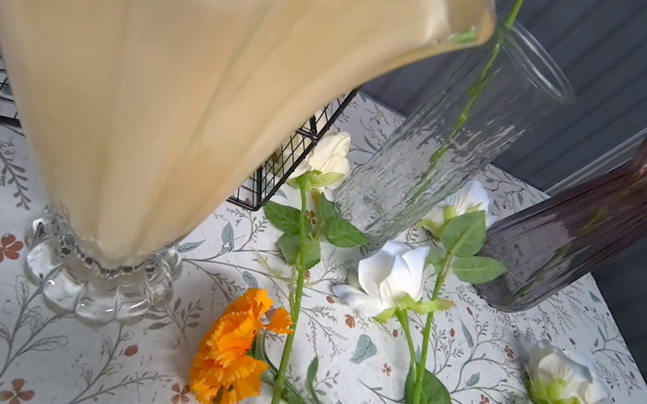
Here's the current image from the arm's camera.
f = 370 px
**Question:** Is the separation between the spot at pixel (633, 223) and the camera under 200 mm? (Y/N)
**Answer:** N

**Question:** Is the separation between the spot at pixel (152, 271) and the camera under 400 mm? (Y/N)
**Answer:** Y

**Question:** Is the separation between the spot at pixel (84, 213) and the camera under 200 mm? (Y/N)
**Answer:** Y

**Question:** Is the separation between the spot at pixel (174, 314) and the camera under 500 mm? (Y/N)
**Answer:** Y

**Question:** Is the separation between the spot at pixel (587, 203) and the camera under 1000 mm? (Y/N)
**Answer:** Y

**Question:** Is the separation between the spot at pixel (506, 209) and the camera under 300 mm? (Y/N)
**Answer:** N

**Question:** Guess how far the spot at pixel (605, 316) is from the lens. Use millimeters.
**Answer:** I'd say 632 mm.

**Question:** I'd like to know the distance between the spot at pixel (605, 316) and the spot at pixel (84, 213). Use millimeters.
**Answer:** I'd say 753 mm.

